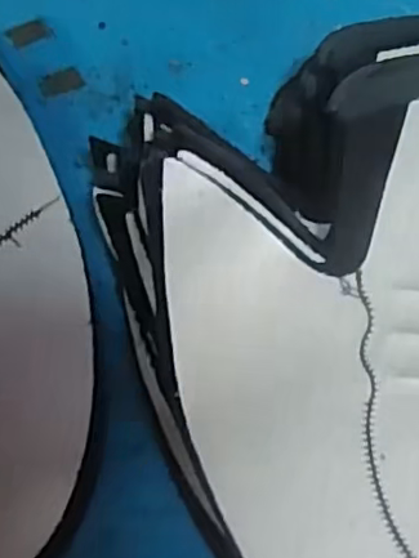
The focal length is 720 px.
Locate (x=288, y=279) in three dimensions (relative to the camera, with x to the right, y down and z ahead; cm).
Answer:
(2.4, 0.0, 21.6)

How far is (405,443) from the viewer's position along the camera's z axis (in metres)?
0.221

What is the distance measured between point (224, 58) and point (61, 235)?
0.083 meters

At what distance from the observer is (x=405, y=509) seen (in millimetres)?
223

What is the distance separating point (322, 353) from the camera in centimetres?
21.6

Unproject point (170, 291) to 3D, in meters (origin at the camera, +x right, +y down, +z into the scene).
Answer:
(-0.011, 0.003, 0.222)

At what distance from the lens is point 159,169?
0.225 meters

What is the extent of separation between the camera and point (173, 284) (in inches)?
8.75

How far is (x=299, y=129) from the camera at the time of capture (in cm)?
23.5

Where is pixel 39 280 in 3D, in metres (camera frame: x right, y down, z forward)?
(-0.055, -0.001, 0.252)

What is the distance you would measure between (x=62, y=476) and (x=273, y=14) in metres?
0.171

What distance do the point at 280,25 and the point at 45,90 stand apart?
86 millimetres

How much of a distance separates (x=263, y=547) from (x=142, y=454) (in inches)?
2.18

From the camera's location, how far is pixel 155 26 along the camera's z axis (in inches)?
10.06

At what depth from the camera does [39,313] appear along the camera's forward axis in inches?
9.94

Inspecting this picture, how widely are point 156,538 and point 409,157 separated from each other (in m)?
0.154

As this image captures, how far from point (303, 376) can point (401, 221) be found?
0.055 metres

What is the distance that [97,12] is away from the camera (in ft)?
0.838
